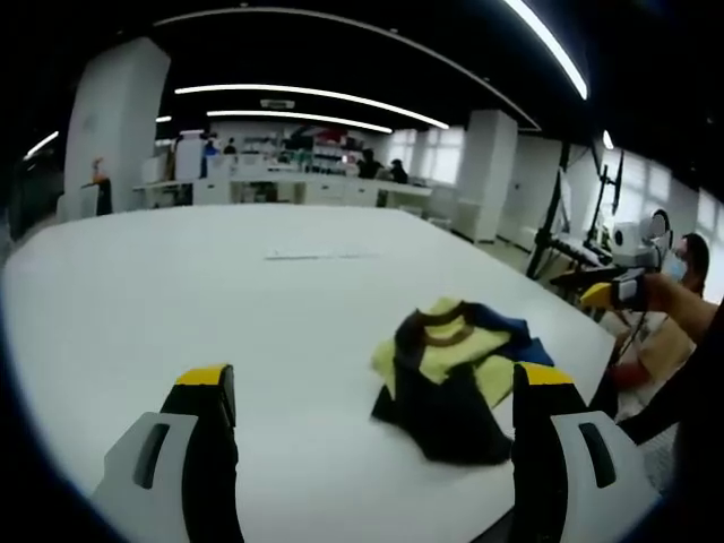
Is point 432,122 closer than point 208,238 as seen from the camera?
No

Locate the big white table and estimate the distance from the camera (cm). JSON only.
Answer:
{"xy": [204, 294], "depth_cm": 33.1}

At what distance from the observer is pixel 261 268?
45.0 centimetres

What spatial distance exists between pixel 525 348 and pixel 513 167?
525.7cm

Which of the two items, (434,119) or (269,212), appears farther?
(434,119)

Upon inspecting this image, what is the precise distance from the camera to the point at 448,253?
72.8cm

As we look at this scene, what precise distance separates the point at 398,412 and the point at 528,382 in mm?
178

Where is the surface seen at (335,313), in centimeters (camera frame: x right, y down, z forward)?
(-5.6, 7.3, 36.1)

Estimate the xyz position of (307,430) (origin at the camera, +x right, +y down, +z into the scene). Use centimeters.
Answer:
(-6.1, 15.3, 18.1)

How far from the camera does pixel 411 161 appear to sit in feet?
18.685

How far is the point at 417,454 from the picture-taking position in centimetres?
17.1

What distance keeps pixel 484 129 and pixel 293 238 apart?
455.7 centimetres

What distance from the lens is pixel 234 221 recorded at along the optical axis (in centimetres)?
70.8

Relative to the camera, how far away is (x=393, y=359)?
0.930 ft

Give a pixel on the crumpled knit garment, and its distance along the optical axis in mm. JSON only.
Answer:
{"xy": [455, 368], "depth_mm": 248}

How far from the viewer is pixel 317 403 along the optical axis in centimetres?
21.2

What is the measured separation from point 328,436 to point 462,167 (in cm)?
496.8

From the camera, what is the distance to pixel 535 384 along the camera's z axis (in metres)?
0.070
